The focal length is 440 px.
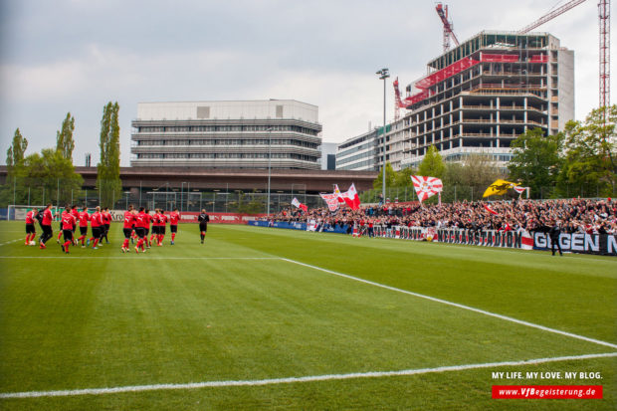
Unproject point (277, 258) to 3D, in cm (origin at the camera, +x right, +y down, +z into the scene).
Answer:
(-128, 215, 1797)

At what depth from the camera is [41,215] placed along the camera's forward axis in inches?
961

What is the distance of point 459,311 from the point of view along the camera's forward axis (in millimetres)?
8055

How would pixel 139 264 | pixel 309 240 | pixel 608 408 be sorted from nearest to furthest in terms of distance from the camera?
pixel 608 408 → pixel 139 264 → pixel 309 240

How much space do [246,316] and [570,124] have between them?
2312 inches

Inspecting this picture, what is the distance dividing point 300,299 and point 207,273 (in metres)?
4.72

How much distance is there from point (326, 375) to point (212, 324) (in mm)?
2684

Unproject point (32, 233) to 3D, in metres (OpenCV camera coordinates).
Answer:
(-14.09, 1.42, 22.45)

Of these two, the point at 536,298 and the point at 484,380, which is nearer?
the point at 484,380

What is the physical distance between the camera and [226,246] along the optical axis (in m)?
24.1

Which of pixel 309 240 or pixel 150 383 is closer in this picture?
pixel 150 383

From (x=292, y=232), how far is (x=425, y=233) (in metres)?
16.3

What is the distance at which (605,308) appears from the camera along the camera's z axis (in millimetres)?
8672

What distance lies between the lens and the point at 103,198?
74.6m

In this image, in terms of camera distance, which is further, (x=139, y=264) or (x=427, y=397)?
(x=139, y=264)

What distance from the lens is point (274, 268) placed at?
14.5m

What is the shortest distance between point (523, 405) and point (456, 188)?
4529 centimetres

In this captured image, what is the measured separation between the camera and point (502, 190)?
4066cm

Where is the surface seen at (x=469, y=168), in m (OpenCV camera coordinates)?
(27.27, -6.25, 74.69)

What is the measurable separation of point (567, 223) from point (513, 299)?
66.3ft

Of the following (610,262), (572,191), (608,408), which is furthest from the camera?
(572,191)

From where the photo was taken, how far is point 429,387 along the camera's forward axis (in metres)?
4.49

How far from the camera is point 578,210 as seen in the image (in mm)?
27484
